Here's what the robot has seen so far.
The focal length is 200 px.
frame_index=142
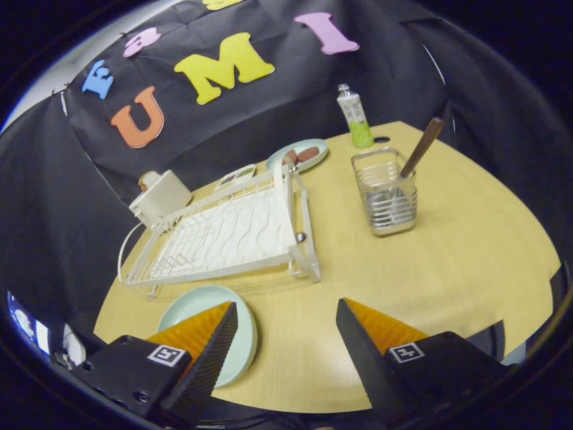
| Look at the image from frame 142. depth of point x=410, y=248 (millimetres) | 243 |
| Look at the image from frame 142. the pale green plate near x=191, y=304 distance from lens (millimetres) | 299 |
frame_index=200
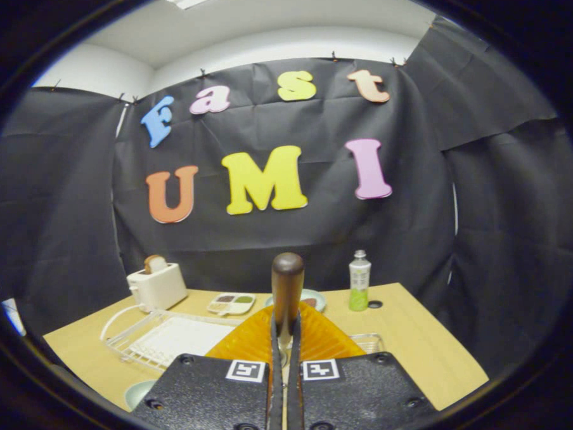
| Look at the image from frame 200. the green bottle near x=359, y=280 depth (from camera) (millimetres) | 509 |
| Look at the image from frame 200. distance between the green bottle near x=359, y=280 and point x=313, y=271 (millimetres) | 348 |
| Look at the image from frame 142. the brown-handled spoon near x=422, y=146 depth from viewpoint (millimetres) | 168 |
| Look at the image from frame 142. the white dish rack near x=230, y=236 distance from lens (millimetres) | 432 |
